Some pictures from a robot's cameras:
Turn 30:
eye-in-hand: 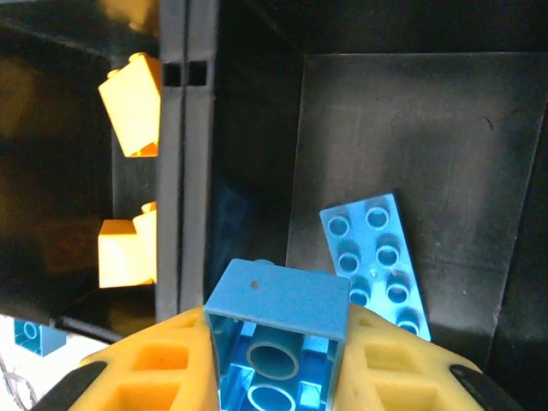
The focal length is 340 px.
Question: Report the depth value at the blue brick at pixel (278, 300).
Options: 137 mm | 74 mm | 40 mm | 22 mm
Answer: 74 mm

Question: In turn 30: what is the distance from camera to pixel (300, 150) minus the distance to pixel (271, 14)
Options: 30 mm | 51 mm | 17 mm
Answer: 51 mm

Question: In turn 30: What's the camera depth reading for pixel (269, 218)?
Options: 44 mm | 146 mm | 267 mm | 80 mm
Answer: 146 mm

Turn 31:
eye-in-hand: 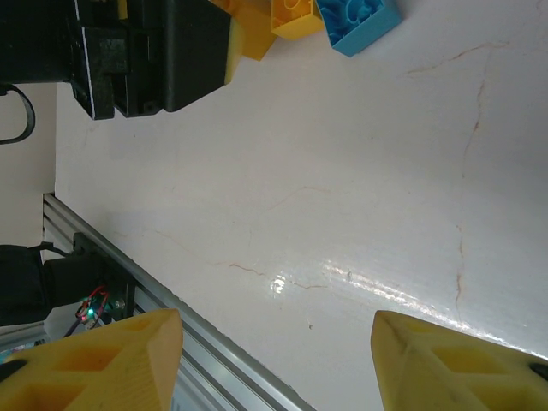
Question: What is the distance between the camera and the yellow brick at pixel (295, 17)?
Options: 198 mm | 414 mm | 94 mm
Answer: 198 mm

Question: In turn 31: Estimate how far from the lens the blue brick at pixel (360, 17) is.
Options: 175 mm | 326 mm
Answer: 175 mm

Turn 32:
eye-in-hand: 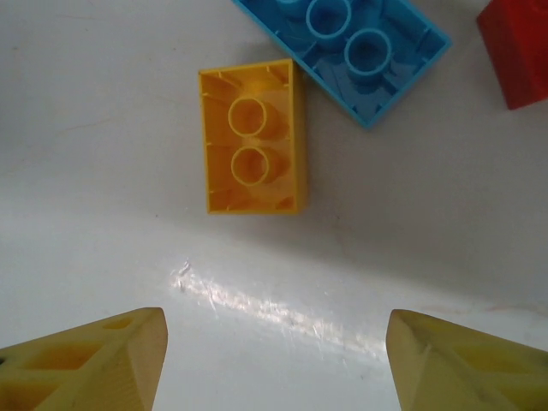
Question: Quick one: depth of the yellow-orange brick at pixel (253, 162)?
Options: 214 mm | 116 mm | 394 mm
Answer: 116 mm

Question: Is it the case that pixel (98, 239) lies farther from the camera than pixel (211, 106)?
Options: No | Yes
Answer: Yes

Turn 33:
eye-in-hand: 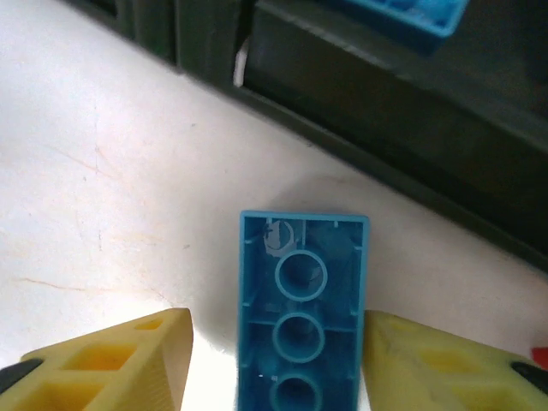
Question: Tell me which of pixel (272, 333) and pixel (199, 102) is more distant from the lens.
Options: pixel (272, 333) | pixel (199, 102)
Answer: pixel (199, 102)

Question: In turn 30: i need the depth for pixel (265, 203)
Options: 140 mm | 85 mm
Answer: 140 mm

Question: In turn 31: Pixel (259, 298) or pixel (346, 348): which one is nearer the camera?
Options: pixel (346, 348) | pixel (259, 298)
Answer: pixel (346, 348)

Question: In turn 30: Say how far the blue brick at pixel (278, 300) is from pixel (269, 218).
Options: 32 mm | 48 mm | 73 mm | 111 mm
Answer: 73 mm

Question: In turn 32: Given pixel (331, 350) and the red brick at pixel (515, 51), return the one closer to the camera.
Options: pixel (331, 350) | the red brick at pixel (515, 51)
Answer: the red brick at pixel (515, 51)

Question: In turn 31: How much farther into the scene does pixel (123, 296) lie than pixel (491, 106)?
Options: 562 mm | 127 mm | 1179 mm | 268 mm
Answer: 268 mm

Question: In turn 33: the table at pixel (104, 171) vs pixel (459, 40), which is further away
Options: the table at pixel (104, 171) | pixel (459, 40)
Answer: the table at pixel (104, 171)

